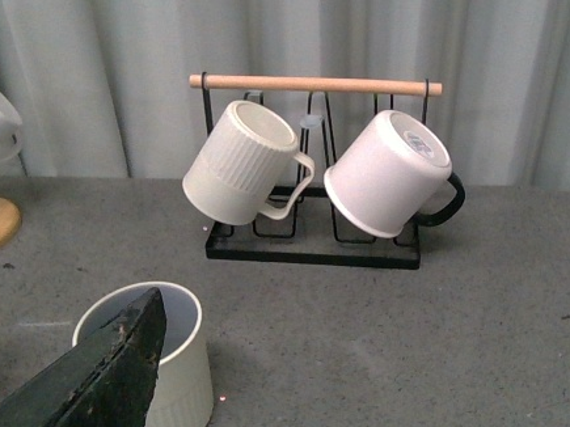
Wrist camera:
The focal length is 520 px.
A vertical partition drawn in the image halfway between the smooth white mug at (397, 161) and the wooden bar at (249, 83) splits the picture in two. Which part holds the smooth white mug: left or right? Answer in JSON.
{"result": "right"}
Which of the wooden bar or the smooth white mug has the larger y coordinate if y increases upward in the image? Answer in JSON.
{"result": "the wooden bar"}
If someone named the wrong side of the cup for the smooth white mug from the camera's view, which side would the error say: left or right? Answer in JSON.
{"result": "left"}
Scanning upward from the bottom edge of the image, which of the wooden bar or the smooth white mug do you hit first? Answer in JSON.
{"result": "the smooth white mug"}
